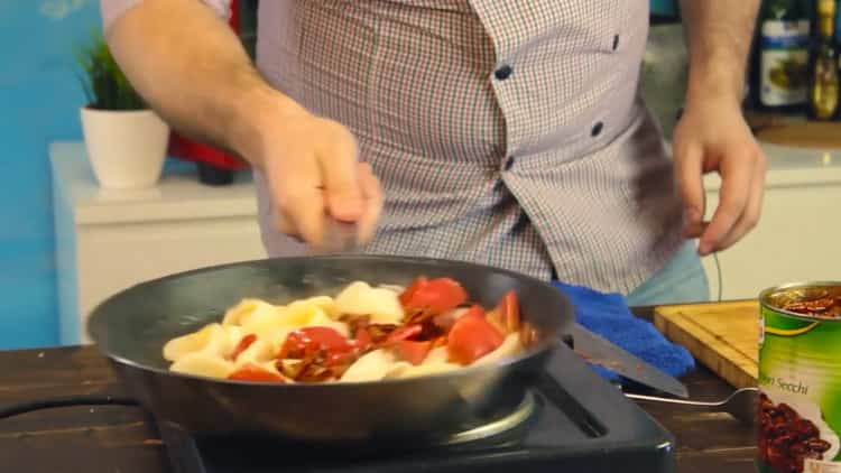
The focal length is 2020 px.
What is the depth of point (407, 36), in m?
1.62
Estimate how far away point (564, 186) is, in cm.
170.0
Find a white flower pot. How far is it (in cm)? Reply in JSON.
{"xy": [125, 146], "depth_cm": 243.5}
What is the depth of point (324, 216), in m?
1.26
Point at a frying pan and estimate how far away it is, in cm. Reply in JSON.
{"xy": [316, 402], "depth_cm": 108.6}
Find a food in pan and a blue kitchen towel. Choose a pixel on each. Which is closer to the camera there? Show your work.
Food in pan: pixel (354, 334), depth ≈ 122.9 cm
Blue kitchen towel: pixel (626, 330), depth ≈ 149.4 cm
Compare the depths: 122.9 < 149.4
Answer: food in pan
